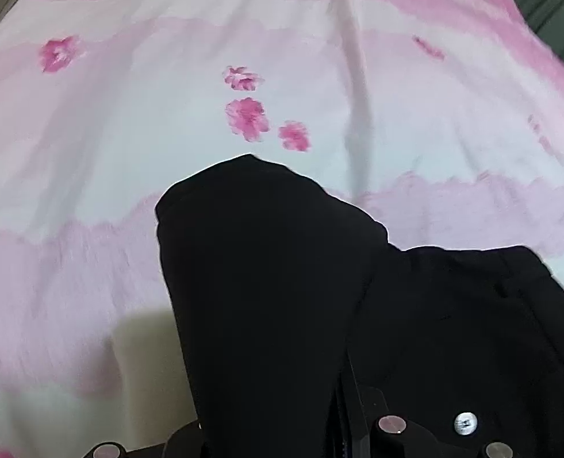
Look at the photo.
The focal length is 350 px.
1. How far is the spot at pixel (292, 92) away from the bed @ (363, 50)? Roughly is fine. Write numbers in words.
Fifteen centimetres.
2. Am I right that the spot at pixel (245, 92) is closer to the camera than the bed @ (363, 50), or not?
Yes.
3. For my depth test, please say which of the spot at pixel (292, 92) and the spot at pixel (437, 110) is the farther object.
The spot at pixel (437, 110).
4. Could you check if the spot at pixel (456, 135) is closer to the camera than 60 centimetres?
Yes.
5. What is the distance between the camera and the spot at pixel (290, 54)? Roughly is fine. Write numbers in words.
Thirty-eight centimetres.
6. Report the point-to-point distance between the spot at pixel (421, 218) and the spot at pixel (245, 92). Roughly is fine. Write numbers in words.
Twenty-two centimetres.
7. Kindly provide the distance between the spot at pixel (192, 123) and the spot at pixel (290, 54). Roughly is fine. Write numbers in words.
Seventeen centimetres.
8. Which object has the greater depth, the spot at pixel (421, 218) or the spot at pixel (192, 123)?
The spot at pixel (421, 218).
